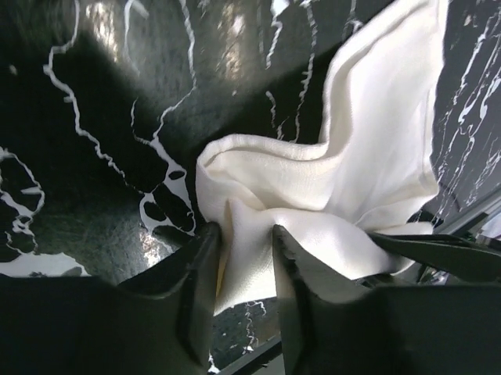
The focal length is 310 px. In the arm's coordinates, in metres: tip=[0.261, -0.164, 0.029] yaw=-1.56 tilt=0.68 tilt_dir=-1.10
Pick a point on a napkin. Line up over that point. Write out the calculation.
Napkin: pixel (348, 185)
Where the gripper would land: (247, 229)
Error right in the picture ≈ 0.095 m
Error up in the picture ≈ -0.015 m, after correcting for the viewing angle (in raw pixels, the point is above the landing spot)
Picture right, in the arm's axes = (cos(yaw), sin(yaw)) = (cos(-1.56), sin(-1.56)) = (0.011, -1.000)
Picture up, in the arm's axes = (-sin(yaw), cos(yaw)) = (1.000, 0.011)
Move = error right × picture right + error up × picture up = 0.095 × (0.011, -1.000) + (-0.015) × (1.000, 0.011) = (-0.014, -0.095) m
New position = tip + move = (0.261, -0.164) + (-0.014, -0.095) = (0.247, -0.259) m
Length of the move = √((-0.014)² + (-0.095)²) = 0.096 m
Lined up to begin with (within 0.02 m)? 0.096 ≥ 0.02, so no
